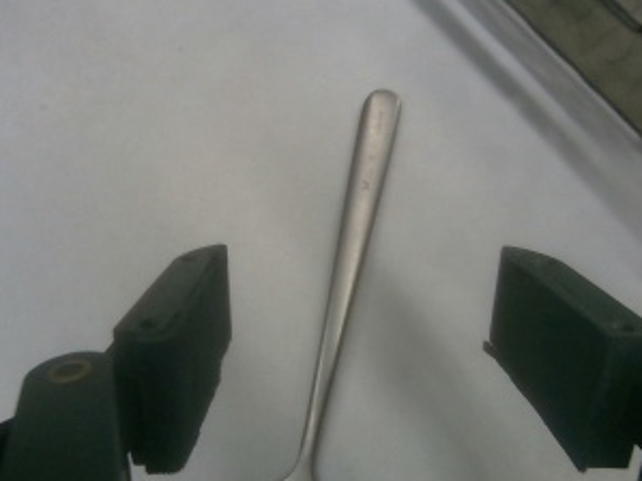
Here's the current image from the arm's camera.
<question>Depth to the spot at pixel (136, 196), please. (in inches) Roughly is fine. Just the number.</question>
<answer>7</answer>
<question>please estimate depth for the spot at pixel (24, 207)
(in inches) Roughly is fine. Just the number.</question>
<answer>7</answer>
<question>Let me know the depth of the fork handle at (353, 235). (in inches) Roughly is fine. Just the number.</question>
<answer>6</answer>
